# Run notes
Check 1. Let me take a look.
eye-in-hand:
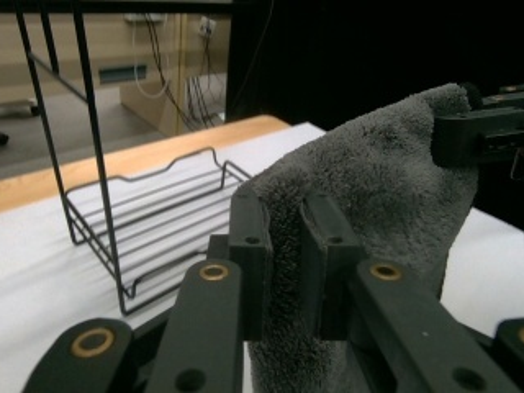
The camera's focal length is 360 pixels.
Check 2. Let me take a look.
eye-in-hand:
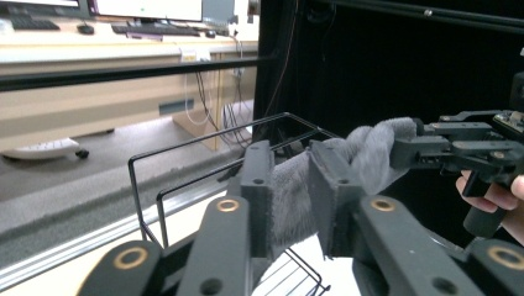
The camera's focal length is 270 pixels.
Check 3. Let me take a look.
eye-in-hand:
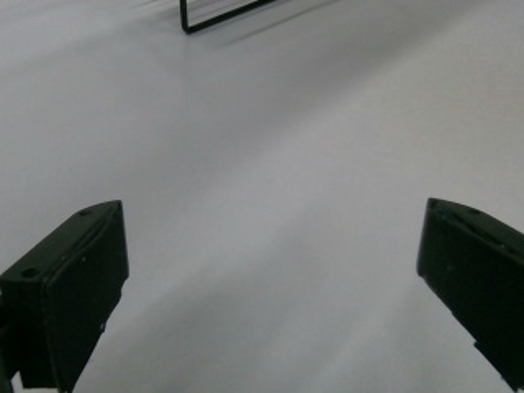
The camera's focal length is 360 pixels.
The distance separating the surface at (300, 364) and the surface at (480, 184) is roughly 13 centimeters.
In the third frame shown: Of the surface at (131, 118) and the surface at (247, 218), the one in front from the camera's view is the surface at (247, 218).
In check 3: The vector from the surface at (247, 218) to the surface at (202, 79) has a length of 10 centimeters.
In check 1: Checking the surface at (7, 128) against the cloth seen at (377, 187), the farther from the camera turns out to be the surface at (7, 128).
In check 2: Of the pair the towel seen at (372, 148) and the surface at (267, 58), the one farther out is the surface at (267, 58).
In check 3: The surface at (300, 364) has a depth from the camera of 12 centimeters.
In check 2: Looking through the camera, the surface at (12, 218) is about 119 centimeters away.
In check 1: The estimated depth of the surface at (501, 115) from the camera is 16 centimeters.
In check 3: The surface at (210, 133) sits 18 centimeters from the camera.
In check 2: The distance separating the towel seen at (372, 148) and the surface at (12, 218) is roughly 159 centimeters.
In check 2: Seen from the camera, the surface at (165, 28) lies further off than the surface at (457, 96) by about 45 centimeters.
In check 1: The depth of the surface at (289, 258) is 10 centimeters.
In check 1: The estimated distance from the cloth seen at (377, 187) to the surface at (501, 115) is 7 centimeters.
